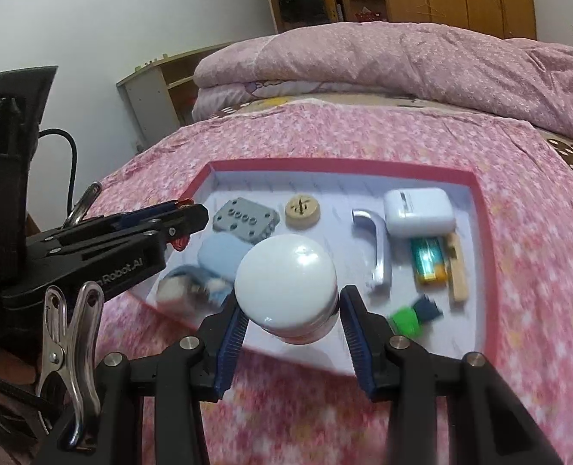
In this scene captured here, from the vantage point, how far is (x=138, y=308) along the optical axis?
8.71 inches

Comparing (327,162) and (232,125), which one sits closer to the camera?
(327,162)

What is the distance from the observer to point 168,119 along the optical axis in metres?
1.30

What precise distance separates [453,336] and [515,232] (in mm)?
111

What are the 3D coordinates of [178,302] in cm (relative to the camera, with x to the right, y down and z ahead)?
(-8.4, 5.4, 18.9)

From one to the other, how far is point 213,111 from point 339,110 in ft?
1.76

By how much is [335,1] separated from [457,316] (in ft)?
11.02

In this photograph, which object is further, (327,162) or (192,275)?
(327,162)

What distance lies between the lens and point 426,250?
17.4 cm

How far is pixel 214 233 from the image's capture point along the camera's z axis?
255 millimetres

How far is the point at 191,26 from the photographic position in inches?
60.93

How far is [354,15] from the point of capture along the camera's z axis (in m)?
2.21

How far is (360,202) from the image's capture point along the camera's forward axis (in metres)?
0.24

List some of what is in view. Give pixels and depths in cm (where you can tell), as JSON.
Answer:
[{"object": "white case", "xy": [419, 211], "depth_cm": 17.3}, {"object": "pink floral bedspread", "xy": [554, 302]}, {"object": "red-rimmed tray", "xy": [484, 246], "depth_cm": 15.4}, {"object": "silver handle", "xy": [382, 245], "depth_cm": 18.1}, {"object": "white jar", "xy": [286, 287], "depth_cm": 9.9}, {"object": "wooden disc", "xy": [303, 211], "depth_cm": 22.8}]

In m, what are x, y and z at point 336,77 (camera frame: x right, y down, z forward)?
(0.130, -0.409, 0.604)

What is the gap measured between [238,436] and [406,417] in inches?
5.51

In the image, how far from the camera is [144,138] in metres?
1.48

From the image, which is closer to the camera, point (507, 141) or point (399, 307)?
point (399, 307)
